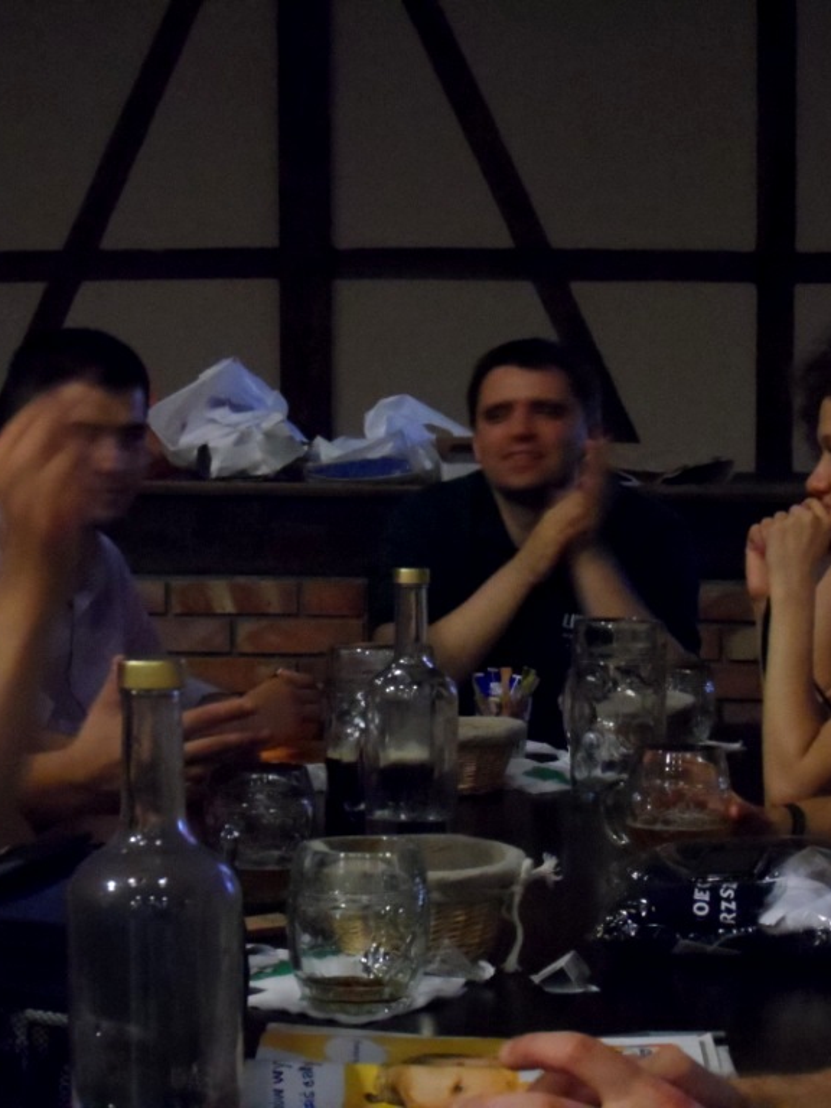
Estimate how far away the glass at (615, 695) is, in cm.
294.8
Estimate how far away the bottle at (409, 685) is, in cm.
258.2
